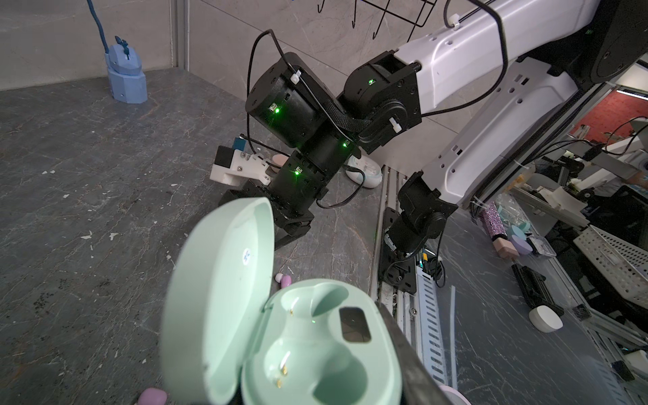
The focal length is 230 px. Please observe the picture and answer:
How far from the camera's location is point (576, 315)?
528mm

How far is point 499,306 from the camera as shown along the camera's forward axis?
0.457 metres

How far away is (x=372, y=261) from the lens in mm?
423

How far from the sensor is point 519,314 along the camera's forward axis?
0.464 metres

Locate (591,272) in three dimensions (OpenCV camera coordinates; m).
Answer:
(1.003, 0.285, 0.849)

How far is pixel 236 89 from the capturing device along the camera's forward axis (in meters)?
0.752

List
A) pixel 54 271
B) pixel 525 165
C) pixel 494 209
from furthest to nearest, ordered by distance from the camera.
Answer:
pixel 494 209 > pixel 525 165 > pixel 54 271

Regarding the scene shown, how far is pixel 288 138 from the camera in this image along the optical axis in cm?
22.9

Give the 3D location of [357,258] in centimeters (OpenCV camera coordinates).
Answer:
(6.1, 11.3, 41.5)

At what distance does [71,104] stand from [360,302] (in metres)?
0.627

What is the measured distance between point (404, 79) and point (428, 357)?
1.154 ft

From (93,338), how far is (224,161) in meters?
0.208

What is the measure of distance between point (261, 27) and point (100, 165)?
517 millimetres

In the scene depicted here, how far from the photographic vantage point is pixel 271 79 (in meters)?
0.207

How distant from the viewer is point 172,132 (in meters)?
0.473

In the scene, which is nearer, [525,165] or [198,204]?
[198,204]

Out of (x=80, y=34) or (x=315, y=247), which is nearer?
(x=315, y=247)
